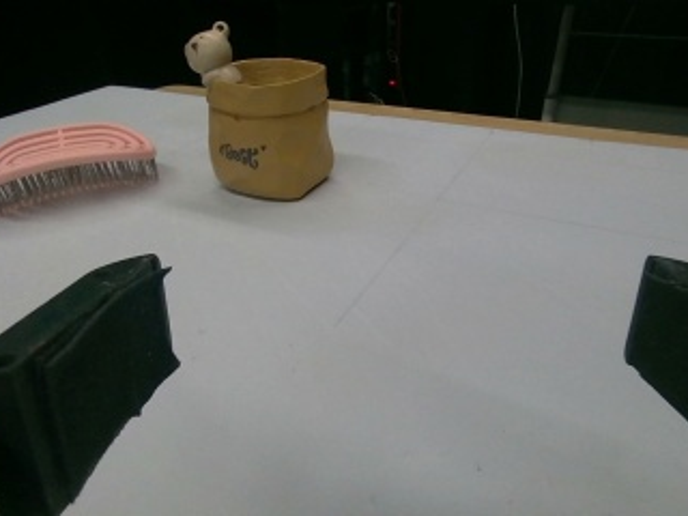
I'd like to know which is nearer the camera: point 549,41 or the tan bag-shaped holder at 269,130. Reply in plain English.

Going with the tan bag-shaped holder at 269,130.

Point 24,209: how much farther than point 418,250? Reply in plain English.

7.0 cm, approximately.

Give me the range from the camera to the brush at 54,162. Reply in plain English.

31.9 cm, roughly.

